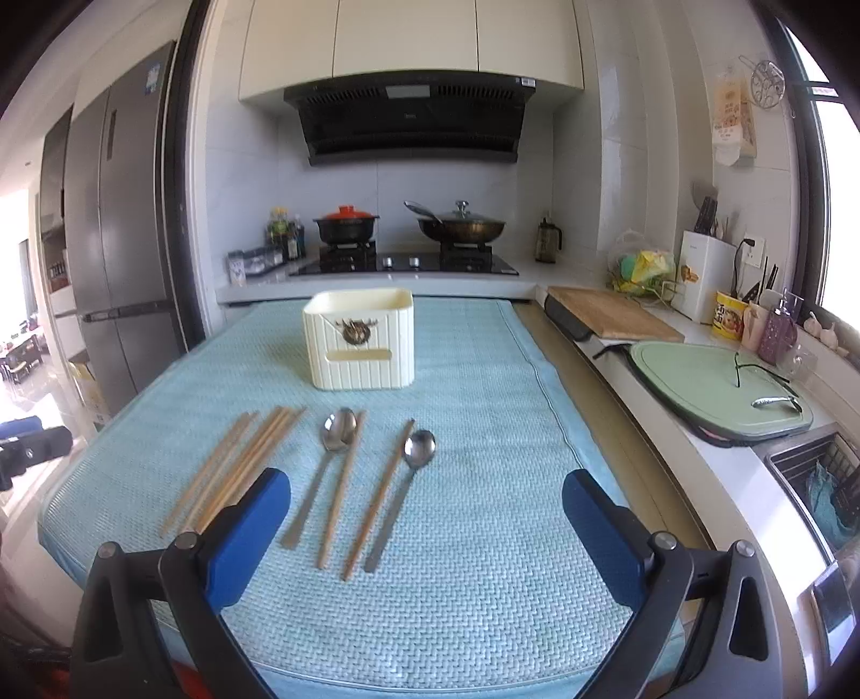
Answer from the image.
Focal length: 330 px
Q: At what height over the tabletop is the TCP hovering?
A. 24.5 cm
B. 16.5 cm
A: B
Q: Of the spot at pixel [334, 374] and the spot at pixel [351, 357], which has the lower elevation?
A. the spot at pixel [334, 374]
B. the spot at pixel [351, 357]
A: A
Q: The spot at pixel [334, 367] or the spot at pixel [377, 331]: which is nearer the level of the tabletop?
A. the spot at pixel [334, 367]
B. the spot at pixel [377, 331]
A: A
